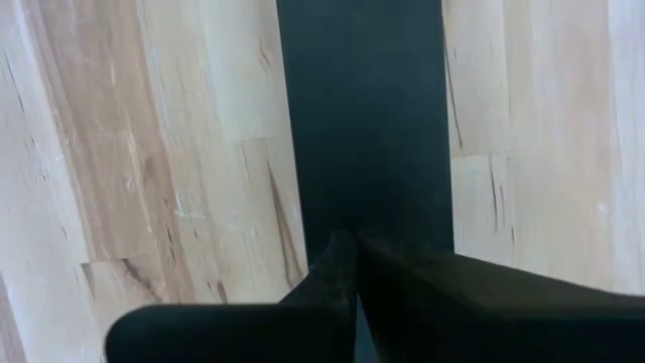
Has the spot at (x=173, y=298) got more than 30 cm of space between it and the camera? Reply YES or NO.
=> NO
Let me know the depth of the spot at (x=103, y=284).
=> Estimated at 17.2 cm.
What's the camera depth reading for the spot at (x=486, y=96)?
=> Close to 14.9 cm.
